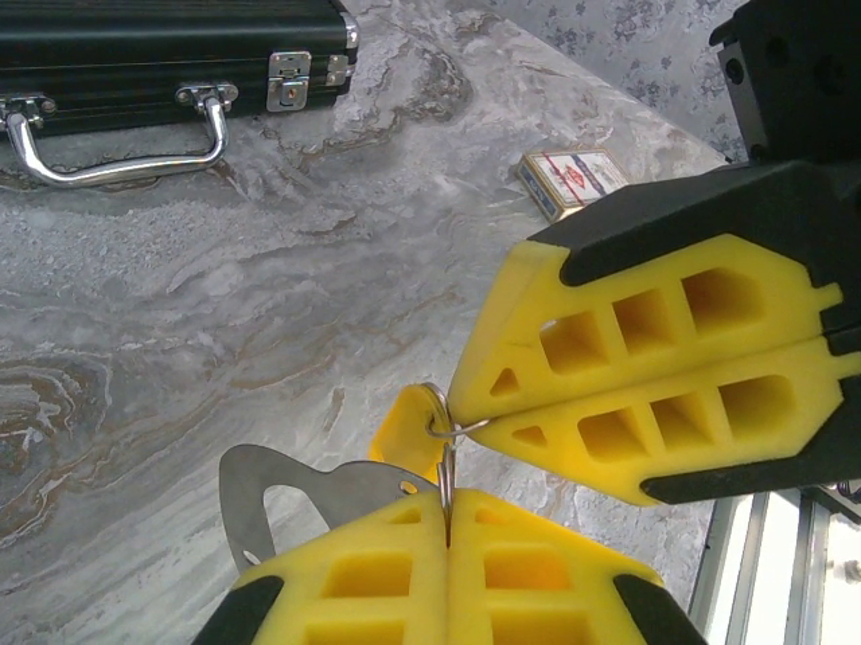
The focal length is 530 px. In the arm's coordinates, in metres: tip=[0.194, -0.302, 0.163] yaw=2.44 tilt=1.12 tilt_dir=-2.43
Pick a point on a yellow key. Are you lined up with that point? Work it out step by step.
Yellow key: pixel (404, 433)
Where the gripper would land if lowered straight down: (331, 628)
Offset right in the picture ≈ -0.005 m, after correcting for the viewing angle (in raw pixels, the point is right of the landing spot)
Offset up in the picture ≈ 0.023 m
Picture right, in the arm's axes = (cos(yaw), sin(yaw)) = (cos(2.44), sin(2.44)) = (-0.764, 0.645)
Picture up, in the arm's axes = (-sin(yaw), cos(yaw)) = (-0.645, -0.764)
Move = offset right · picture right + offset up · picture up = -0.005 · (-0.764, 0.645) + 0.023 · (-0.645, -0.764) = (-0.011, -0.021) m
Goal = tip + move = (0.194, -0.302) + (-0.011, -0.021) = (0.183, -0.323) m
Length of the move = √((-0.011)² + (-0.021)²) = 0.024 m
Lined up (within 0.02 m)? 0.024 ≥ 0.02, so no
